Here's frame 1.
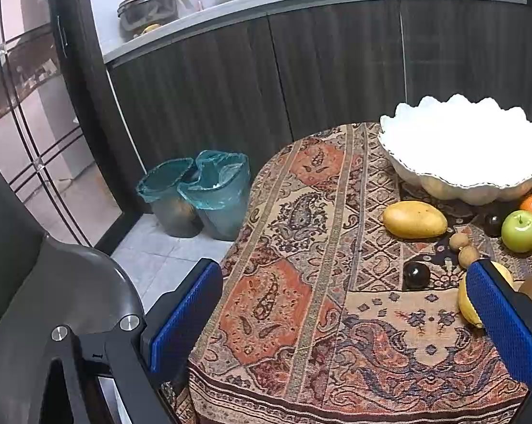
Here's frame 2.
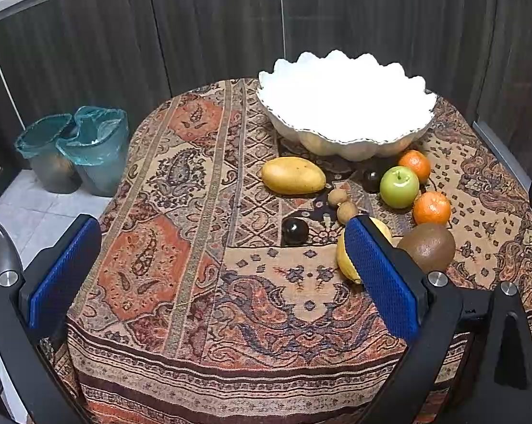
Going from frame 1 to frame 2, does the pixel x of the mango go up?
no
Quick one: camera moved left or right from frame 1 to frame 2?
right
